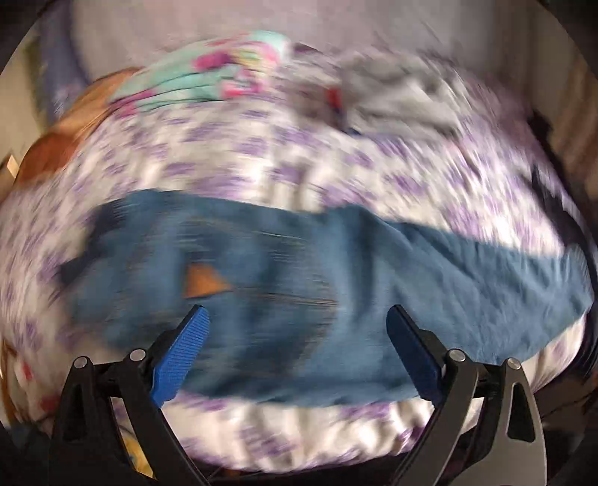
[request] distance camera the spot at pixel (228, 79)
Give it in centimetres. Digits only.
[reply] 36.8
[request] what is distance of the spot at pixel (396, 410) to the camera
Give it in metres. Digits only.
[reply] 0.129
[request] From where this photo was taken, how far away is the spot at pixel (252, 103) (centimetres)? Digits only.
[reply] 36.1
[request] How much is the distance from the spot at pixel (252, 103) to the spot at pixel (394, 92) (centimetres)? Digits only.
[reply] 25.0
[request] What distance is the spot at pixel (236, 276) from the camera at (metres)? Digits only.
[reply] 0.152
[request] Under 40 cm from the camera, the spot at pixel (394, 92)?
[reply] yes
